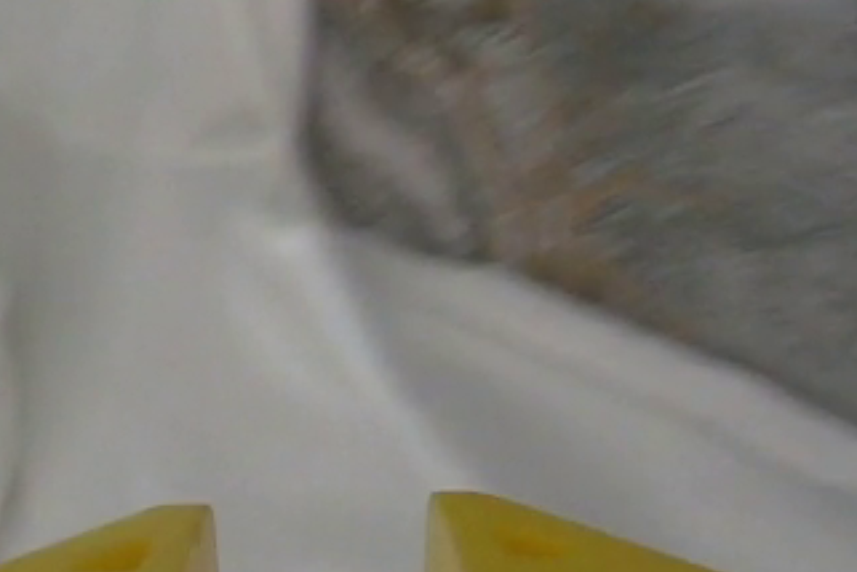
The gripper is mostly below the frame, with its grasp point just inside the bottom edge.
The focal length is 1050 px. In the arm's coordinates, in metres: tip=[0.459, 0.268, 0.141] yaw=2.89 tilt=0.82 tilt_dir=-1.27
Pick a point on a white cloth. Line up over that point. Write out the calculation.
White cloth: pixel (14, 287)
Spot straight below the gripper: (633, 466)
Offset right in the image ~ -0.156 m
Offset up in the image ~ 0.044 m
Image right, in the arm's axes = (cos(yaw), sin(yaw)) = (cos(2.89), sin(2.89)) = (-0.969, 0.249)
Image up, in the arm's axes = (-sin(yaw), cos(yaw)) = (-0.249, -0.969)
Move = offset right * image right + offset up * image up = -0.156 * (-0.969, 0.249) + 0.044 * (-0.249, -0.969) = (0.140, -0.081) m
New position = tip + move = (0.459, 0.268) + (0.140, -0.081) = (0.599, 0.187) m
Length of the move = sqrt(0.140**2 + (-0.081)**2) = 0.162 m
Lined up before moving (within 0.02 m)? 0.162 >= 0.02, so no
